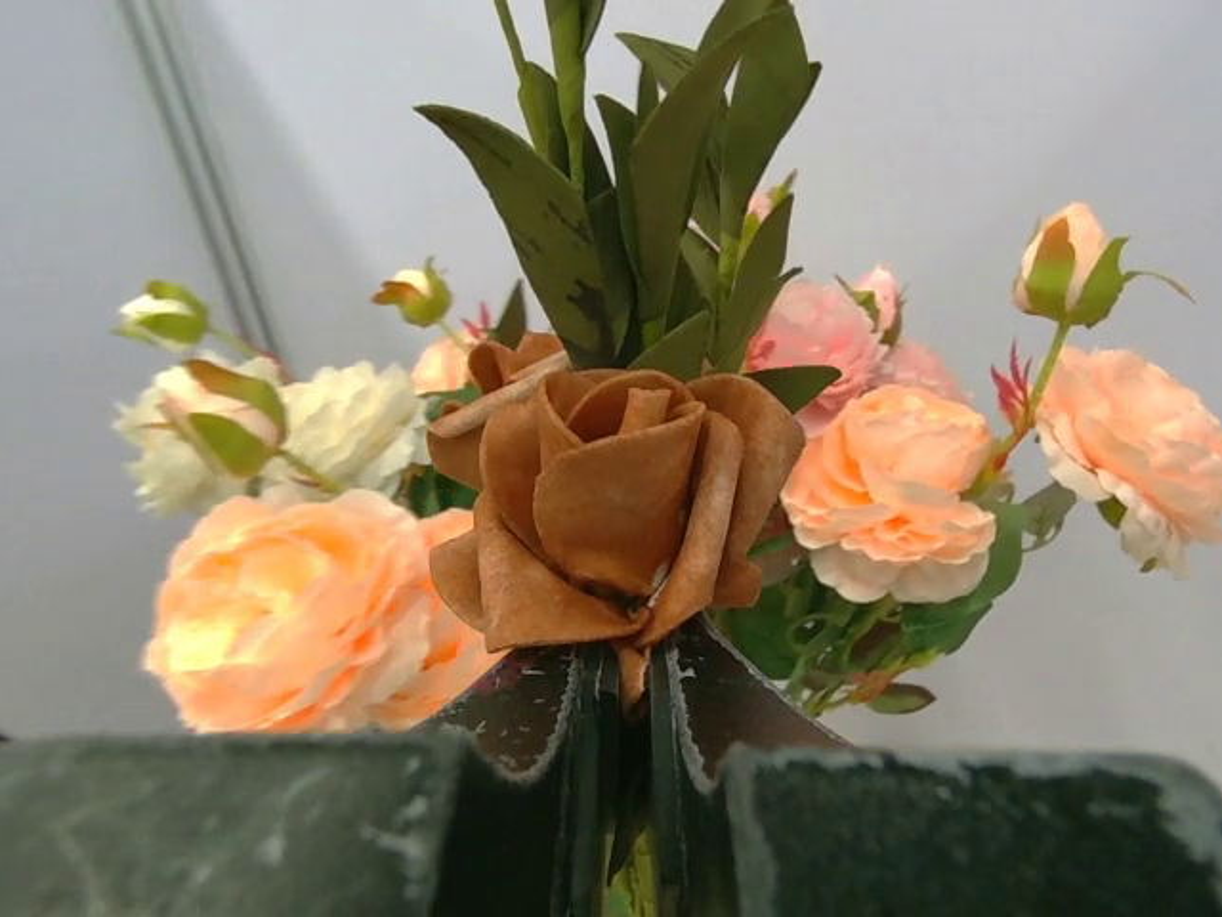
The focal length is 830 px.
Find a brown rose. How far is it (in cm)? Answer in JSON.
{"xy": [629, 463], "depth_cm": 9.8}
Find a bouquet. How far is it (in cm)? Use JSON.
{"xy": [718, 453], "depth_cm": 10.3}
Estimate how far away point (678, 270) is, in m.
0.119
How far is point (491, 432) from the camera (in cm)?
10.8
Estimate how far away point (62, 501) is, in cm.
71.0
